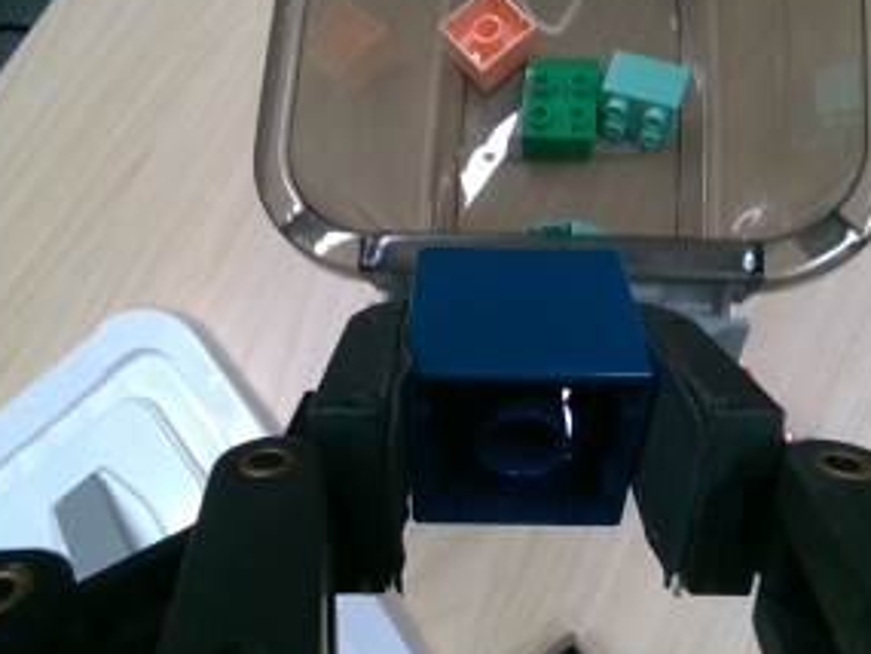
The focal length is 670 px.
estimated width of the green brick at pixel (563, 77) - 3.0 centimeters
the green brick at pixel (563, 77) major axis length - 4.3 centimeters
estimated depth of the green brick at pixel (563, 77) - 28.9 centimeters
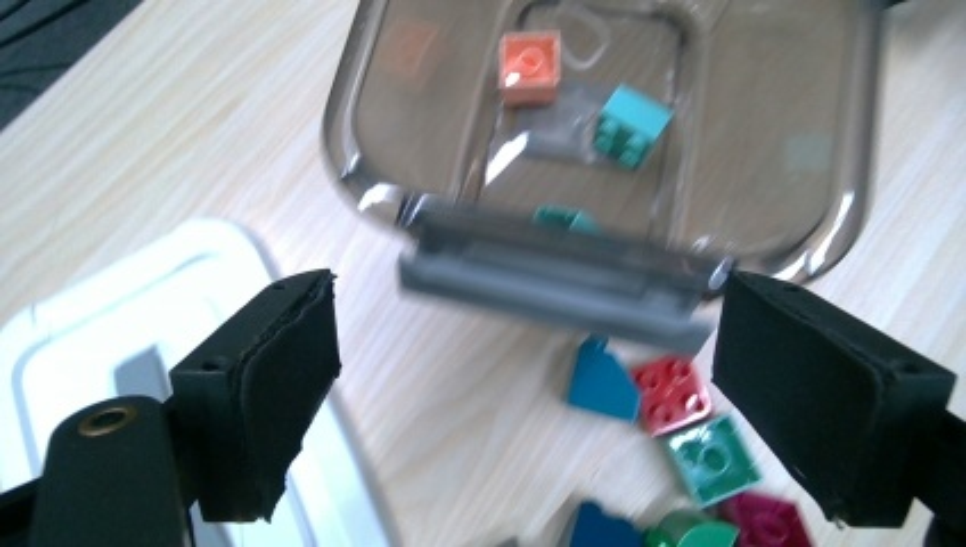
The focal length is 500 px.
estimated width of the teal block at pixel (705, 447) - 3.3 centimeters
estimated depth of the orange block at pixel (527, 49) - 28.1 centimeters
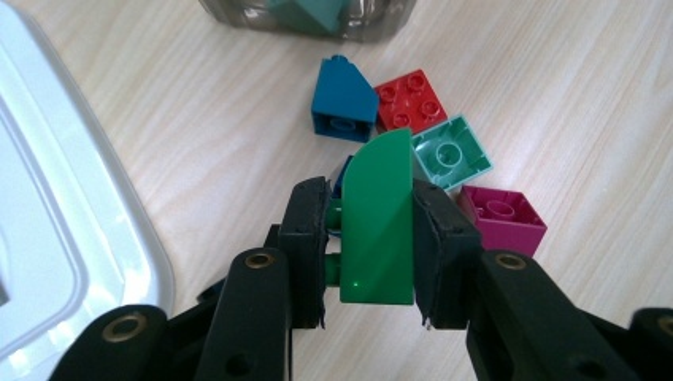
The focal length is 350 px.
estimated width of the green block at pixel (376, 243) - 1.9 centimeters
estimated depth of the green block at pixel (376, 243) - 9.3 centimeters
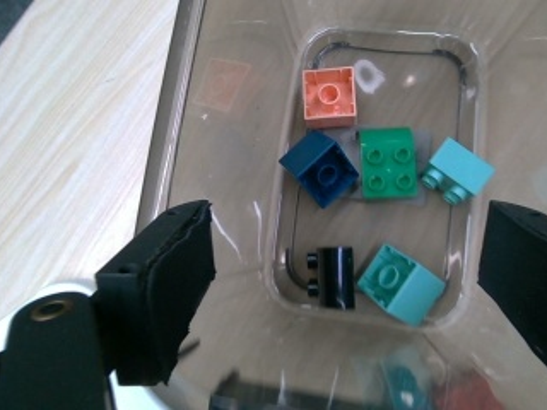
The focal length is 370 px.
estimated width of the blue sloped plastic brick at pixel (315, 161) - 4.0 centimeters
estimated depth of the blue sloped plastic brick at pixel (315, 161) - 21.9 centimeters
